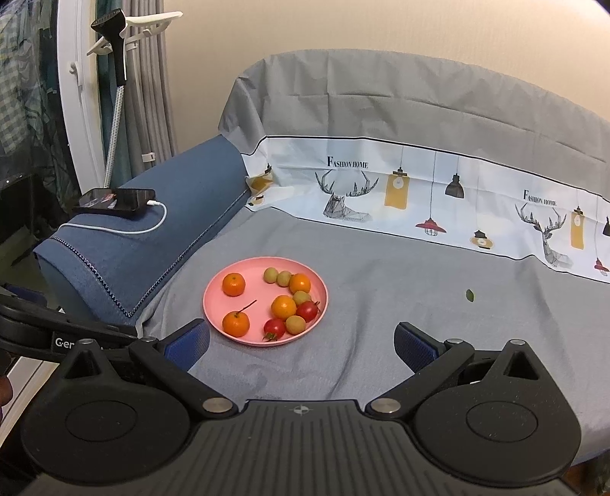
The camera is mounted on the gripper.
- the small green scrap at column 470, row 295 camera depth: 47 centimeters
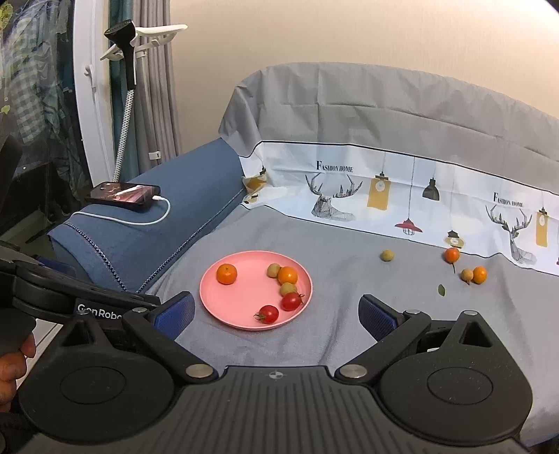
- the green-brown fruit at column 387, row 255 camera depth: 55 centimeters
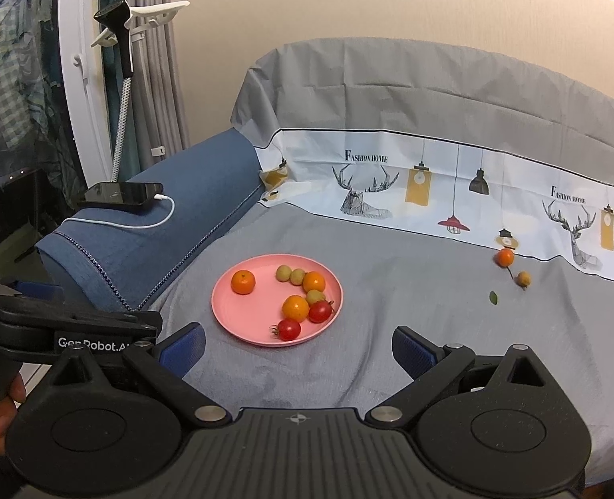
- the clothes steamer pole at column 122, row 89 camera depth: 68 centimeters
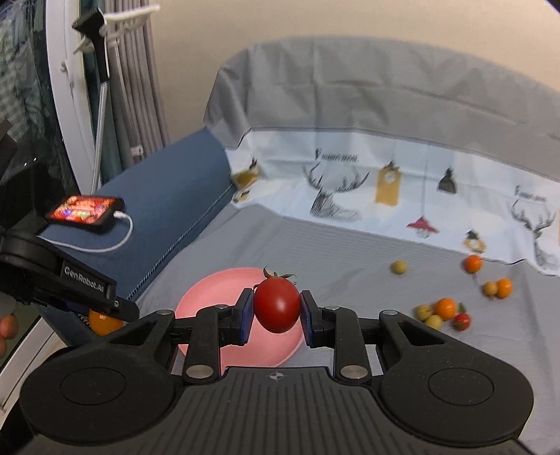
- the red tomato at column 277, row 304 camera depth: 13 centimeters
